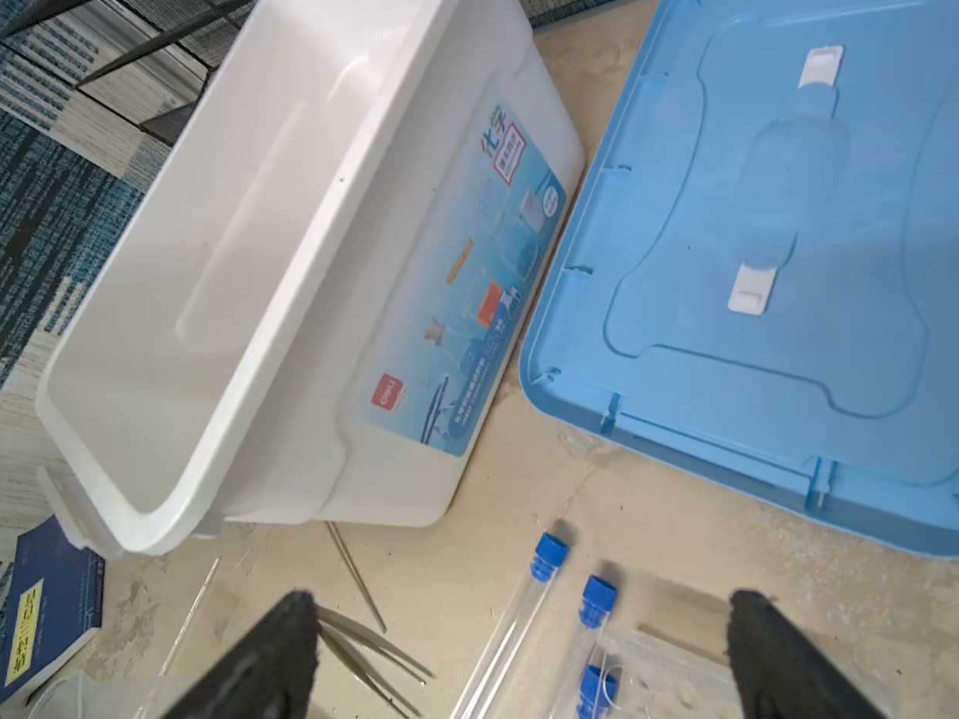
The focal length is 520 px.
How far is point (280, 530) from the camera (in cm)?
41.6
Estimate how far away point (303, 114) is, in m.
0.410
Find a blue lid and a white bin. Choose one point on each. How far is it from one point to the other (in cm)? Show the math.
Blue lid: at (816, 306), depth ~ 25.9 cm
White bin: at (323, 255), depth ~ 20.8 cm
Difference across the image ~ 22.6 cm
Depth difference = 25.9 - 20.8 = 5.1 cm
Total distance = sqrt(difference across the image**2 + depth difference**2) = sqrt(22.6**2 + 5.1**2) = 23.2 cm
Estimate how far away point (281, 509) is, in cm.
23.3
